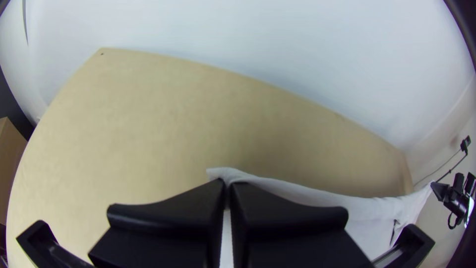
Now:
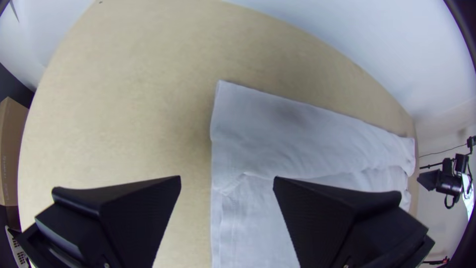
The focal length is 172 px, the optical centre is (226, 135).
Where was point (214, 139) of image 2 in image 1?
hidden
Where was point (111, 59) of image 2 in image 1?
[107, 115]
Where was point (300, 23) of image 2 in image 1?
[282, 82]
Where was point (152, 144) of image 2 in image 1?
[140, 198]
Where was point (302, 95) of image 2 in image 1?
[283, 153]
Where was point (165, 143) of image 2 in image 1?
[152, 199]
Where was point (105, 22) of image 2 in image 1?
[104, 75]
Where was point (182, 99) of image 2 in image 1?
[169, 160]
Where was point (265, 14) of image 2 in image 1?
[248, 76]
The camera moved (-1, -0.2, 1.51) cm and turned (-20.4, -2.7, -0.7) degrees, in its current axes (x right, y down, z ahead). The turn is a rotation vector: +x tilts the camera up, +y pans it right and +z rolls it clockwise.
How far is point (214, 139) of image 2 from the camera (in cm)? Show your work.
Same point in image 1: hidden, so can't triangulate
Depth by eye ~ 17.6 cm
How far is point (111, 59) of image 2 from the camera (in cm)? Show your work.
Same point in image 1: (107, 115)
Lens distortion: too large to triangulate
Depth by eye ~ 16.5 cm
